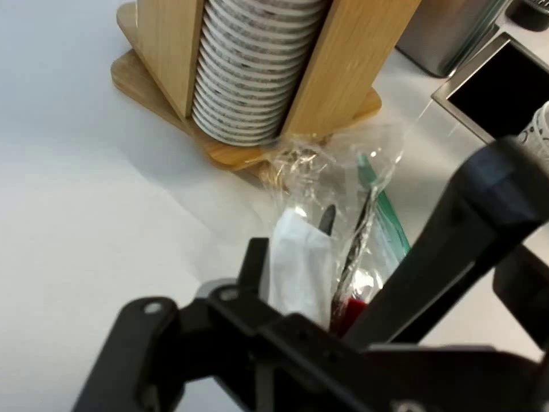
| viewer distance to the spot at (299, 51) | 307 mm |
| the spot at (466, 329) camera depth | 386 mm |
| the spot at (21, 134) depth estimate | 377 mm |
